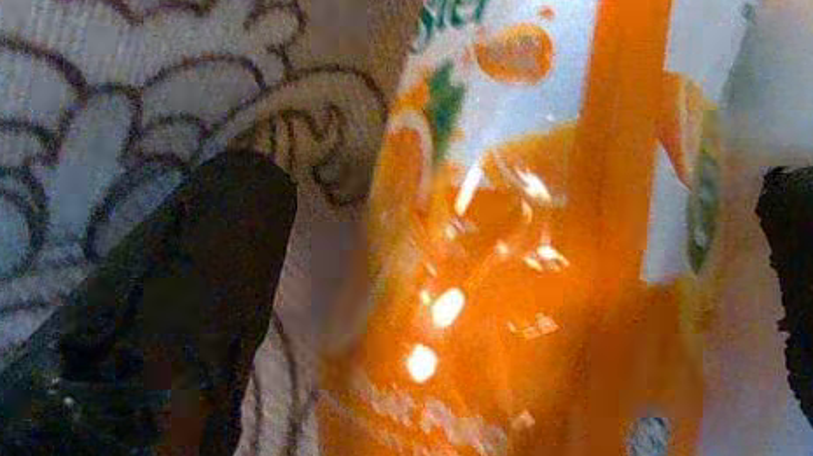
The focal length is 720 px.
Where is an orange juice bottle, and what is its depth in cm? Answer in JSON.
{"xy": [511, 373], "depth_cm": 7.8}
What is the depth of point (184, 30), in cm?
9.1
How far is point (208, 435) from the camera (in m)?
0.069
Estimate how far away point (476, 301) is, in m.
0.080
